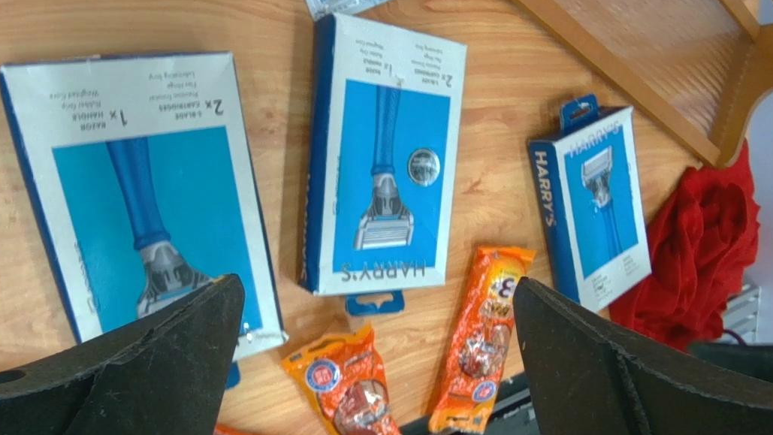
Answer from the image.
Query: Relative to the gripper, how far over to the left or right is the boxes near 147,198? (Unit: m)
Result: 0.133 left
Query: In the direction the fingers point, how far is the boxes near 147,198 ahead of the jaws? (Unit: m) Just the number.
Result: 0.106
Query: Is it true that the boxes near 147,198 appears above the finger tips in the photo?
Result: yes
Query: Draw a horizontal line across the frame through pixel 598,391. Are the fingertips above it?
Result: yes
